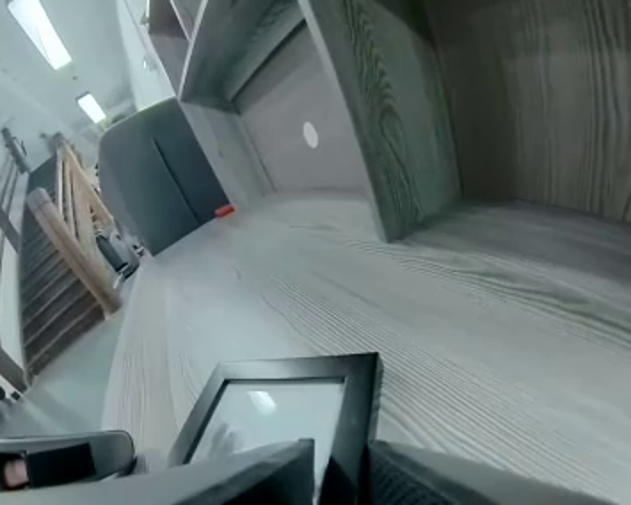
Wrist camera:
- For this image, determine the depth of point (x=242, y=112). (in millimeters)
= 712
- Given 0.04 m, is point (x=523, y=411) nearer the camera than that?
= No.
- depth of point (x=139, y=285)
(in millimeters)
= 561
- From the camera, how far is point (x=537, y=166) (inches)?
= 8
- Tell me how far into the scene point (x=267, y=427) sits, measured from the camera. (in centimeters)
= 12
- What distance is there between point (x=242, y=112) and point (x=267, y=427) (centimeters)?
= 78
